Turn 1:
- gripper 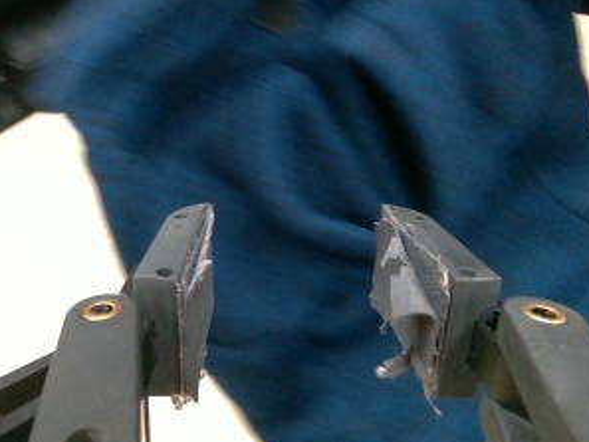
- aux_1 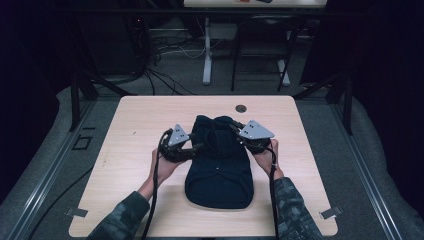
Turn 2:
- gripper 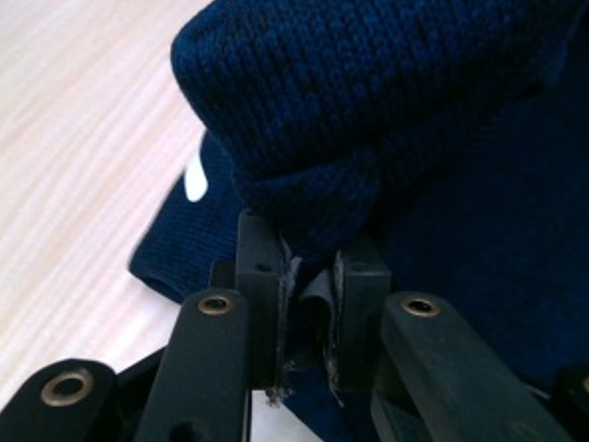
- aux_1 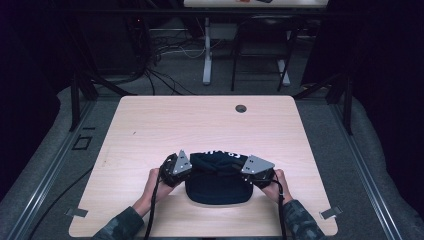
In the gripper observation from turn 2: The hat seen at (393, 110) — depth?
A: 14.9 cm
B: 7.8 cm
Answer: B
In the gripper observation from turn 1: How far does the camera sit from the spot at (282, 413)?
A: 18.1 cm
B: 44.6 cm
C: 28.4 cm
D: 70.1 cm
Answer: A
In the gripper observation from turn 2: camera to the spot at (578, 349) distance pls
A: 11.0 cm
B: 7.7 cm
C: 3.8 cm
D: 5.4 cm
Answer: A
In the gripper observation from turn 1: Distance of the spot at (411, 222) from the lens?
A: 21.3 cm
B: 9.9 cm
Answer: B
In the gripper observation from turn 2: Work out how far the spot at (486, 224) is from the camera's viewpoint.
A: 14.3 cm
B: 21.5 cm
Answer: A
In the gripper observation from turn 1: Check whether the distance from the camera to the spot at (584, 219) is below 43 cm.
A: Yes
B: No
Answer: A
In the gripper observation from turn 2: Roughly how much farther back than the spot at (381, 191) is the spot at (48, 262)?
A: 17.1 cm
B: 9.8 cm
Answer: B
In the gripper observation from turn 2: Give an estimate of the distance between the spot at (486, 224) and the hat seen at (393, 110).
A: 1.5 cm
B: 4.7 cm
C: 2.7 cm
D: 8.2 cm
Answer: D
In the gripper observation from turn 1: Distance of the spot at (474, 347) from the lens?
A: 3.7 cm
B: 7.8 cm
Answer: B
